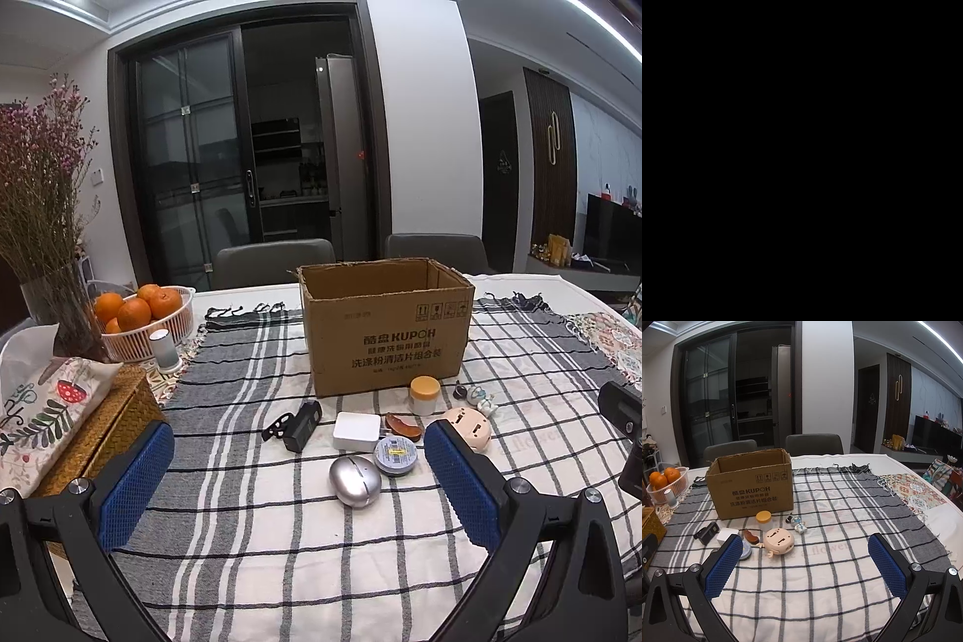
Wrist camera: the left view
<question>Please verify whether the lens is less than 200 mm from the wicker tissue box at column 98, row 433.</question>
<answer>No.</answer>
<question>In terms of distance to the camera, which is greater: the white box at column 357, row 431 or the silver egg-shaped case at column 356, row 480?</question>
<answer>The white box lies farther out.</answer>
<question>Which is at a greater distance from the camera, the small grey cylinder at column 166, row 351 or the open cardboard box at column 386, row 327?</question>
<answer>The small grey cylinder is further away.</answer>
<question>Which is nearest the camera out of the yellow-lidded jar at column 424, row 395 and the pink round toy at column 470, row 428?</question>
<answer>I'd say the pink round toy.</answer>
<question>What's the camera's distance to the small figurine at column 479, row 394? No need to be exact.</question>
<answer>The depth is 371 mm.</answer>
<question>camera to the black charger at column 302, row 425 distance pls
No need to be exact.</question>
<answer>That's 344 mm.</answer>
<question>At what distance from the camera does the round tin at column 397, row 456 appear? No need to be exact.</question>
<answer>About 303 mm.</answer>
